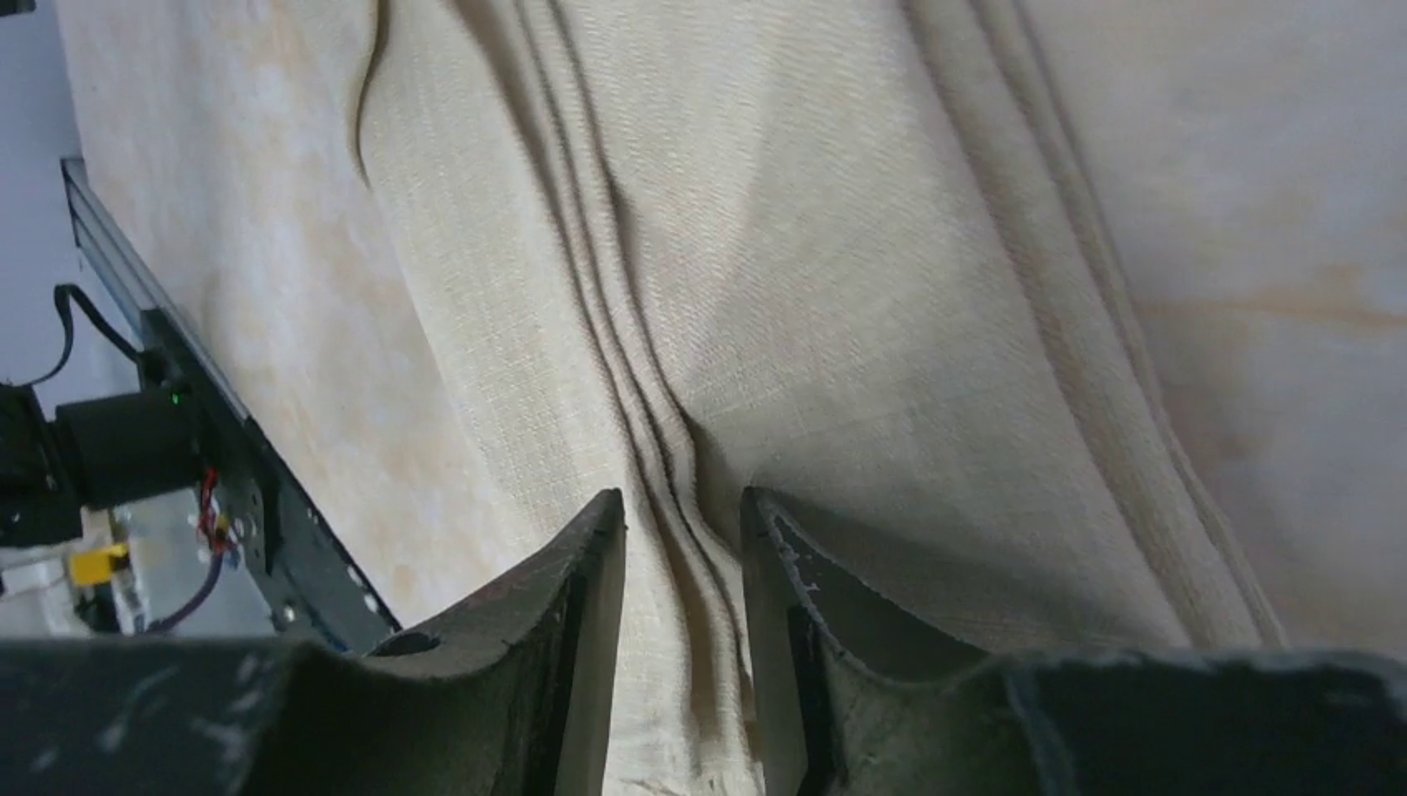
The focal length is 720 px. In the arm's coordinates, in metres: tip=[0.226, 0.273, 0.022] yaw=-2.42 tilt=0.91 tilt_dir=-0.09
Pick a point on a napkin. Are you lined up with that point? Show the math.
Napkin: pixel (830, 251)
Spot straight below the gripper: (718, 487)
Offset right in the image ≈ 0.027 m
Offset up in the image ≈ 0.052 m
Image right, in the arm's axes = (cos(yaw), sin(yaw)) = (cos(-2.42), sin(-2.42)) = (-0.751, -0.661)
Image up, in the arm's axes = (-sin(yaw), cos(yaw)) = (0.661, -0.751)
Move = offset right × image right + offset up × image up = 0.027 × (-0.751, -0.661) + 0.052 × (0.661, -0.751) = (0.014, -0.057) m
Target = tip + move = (0.226, 0.273) + (0.014, -0.057) = (0.240, 0.216) m
Length of the move = √(0.014² + (-0.057)²) = 0.059 m
Lined up (within 0.02 m)? 0.059 ≥ 0.02, so no
